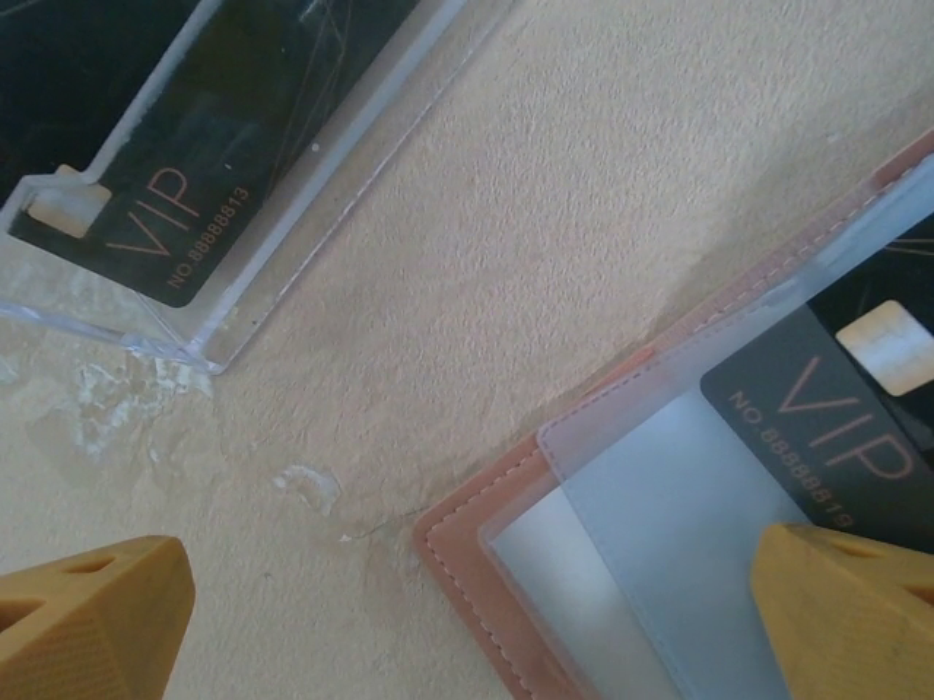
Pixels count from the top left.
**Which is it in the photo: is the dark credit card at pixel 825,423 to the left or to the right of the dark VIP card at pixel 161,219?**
right

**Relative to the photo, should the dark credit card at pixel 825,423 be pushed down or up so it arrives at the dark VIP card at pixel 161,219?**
up

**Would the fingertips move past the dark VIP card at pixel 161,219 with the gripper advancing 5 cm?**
yes

